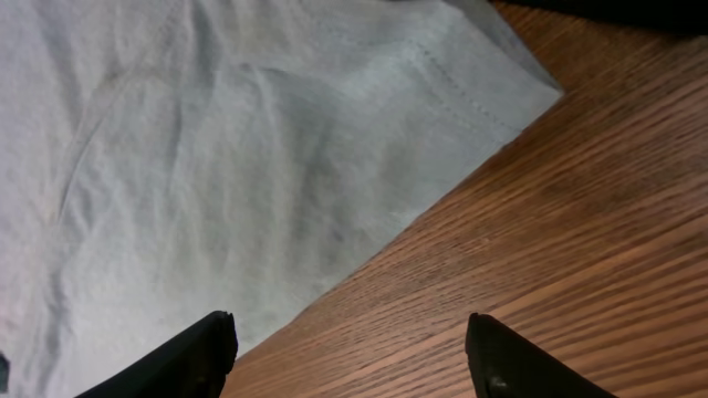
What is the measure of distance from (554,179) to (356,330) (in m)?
0.104

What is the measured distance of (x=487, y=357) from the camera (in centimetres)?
8.1

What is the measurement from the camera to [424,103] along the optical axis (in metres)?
0.119

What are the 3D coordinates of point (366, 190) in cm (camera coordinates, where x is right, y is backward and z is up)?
(0.6, -13.5, 0.3)

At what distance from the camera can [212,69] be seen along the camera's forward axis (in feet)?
0.451

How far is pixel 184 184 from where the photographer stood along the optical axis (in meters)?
0.167

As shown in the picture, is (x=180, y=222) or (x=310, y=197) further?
(x=180, y=222)

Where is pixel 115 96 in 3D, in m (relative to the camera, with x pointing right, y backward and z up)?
(-0.106, -0.161, 0.046)

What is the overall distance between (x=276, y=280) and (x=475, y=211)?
97 millimetres

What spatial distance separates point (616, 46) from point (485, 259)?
0.251 ft

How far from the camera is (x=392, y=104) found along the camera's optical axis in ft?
0.398

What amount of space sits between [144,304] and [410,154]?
0.186m

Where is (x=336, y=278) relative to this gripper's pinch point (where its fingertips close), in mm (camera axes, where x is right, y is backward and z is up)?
(-6, -62, 0)

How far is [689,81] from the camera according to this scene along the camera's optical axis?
0.312 feet

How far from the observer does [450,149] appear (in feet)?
0.398

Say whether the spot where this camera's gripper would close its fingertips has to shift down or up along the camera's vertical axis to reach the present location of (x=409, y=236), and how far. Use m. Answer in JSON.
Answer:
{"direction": "up", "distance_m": 0.020}

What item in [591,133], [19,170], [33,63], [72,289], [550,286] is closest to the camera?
[591,133]

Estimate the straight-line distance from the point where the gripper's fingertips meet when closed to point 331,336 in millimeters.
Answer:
83

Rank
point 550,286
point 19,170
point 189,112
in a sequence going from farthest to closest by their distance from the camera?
point 19,170, point 189,112, point 550,286

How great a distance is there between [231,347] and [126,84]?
5.00 inches

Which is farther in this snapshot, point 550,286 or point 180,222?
point 180,222

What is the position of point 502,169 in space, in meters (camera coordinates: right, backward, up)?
(0.050, -0.119, 0.009)

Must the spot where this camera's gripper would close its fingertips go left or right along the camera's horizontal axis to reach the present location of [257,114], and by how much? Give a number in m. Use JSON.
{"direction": "left", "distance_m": 0.036}

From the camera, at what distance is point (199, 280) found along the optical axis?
0.188 meters

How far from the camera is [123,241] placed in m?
0.198

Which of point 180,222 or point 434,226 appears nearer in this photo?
point 434,226

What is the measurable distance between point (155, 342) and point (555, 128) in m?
0.245
